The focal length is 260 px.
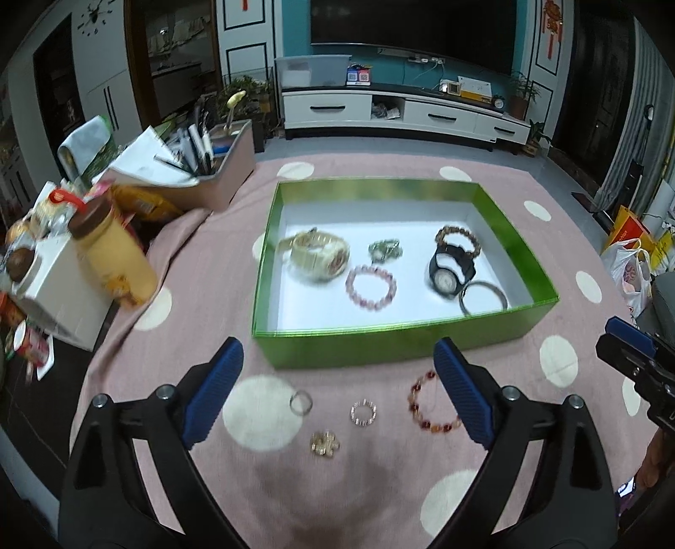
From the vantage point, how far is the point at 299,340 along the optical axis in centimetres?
17.3

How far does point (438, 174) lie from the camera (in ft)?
1.545

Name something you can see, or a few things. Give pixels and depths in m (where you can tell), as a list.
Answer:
- green box (380,346): 0.190 m
- red-beaded bracelet (430,401)

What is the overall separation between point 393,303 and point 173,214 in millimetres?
352

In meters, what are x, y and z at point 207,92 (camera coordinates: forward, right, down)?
(2.683, -1.811, -2.445)

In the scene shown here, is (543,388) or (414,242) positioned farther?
(414,242)

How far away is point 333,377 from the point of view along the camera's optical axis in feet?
0.715

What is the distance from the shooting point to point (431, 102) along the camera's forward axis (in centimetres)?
148.0

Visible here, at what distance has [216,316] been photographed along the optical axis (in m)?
0.257

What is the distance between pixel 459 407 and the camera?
78 mm

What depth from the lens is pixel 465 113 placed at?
1517 millimetres

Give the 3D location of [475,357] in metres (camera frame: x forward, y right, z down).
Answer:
(0.225, 0.140, 0.091)

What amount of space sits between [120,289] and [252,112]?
180.3 centimetres

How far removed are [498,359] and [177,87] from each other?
366.4cm

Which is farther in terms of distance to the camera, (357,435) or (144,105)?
(144,105)

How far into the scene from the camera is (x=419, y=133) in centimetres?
169.9

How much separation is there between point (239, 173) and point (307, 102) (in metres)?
1.413

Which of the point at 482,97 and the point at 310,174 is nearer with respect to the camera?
the point at 310,174
